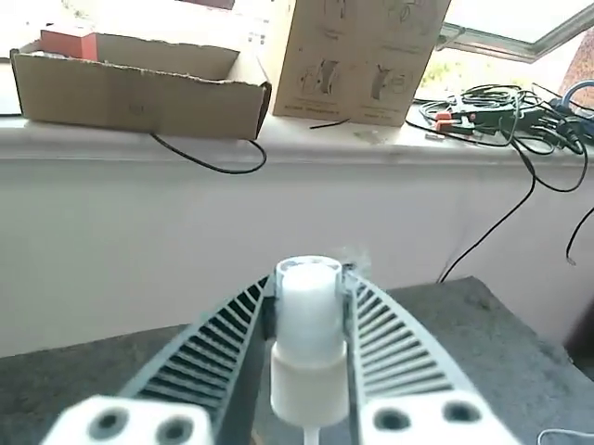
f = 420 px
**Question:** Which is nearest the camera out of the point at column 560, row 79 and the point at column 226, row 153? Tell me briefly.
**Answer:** Closer: the point at column 226, row 153

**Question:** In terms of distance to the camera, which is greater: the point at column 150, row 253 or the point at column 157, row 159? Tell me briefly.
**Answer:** The point at column 150, row 253 is deeper.

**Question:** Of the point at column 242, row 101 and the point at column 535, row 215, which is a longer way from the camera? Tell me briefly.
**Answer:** The point at column 535, row 215 is further away.

